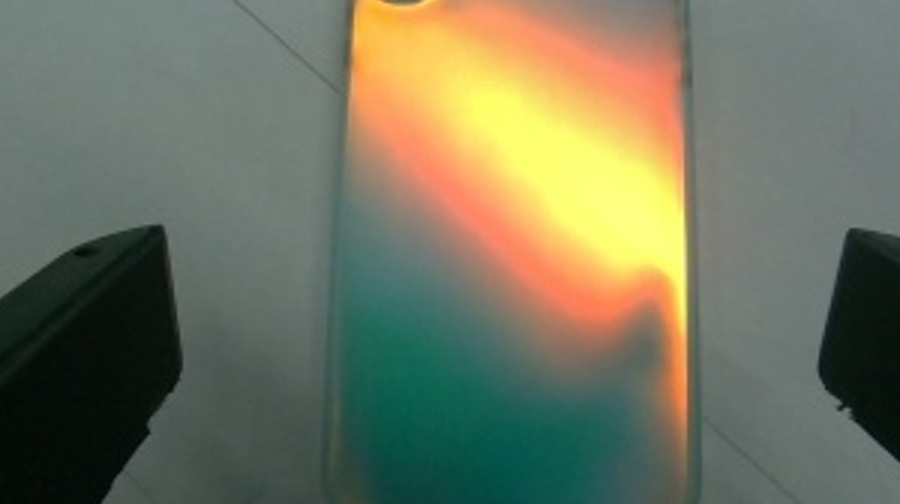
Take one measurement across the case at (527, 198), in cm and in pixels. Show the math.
Actual size ≈ 7.7 cm
Endpoints: (340, 198), (688, 198)
Apparent size = 688 − 340 = 348 px
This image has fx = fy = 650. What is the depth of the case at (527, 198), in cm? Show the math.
Distance = focal length × actual size / apparent size = 650 × 7.7 / 348 = 14.4 cm
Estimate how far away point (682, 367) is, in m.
0.138
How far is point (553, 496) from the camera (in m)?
0.135
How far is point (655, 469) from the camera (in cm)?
13.5
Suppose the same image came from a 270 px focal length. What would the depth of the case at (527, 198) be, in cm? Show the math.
Distance = focal length × actual size / apparent size = 270 × 7.7 / 348 = 6.0 cm
